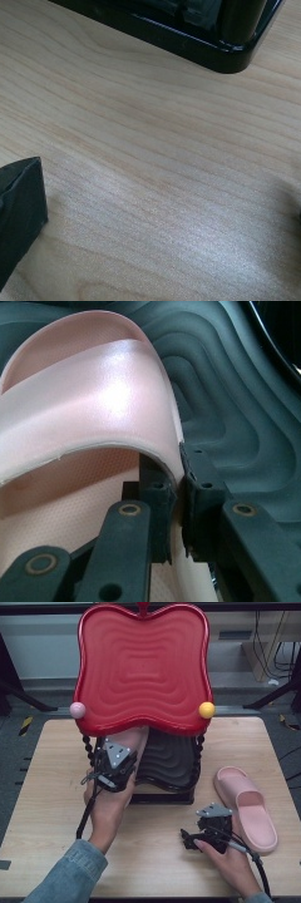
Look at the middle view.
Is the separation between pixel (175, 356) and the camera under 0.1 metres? Nope.
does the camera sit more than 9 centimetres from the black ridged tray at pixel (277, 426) Yep.
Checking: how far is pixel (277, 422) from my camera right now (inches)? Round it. Approximately 9 inches.
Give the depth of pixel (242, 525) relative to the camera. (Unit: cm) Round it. That's 6 centimetres.
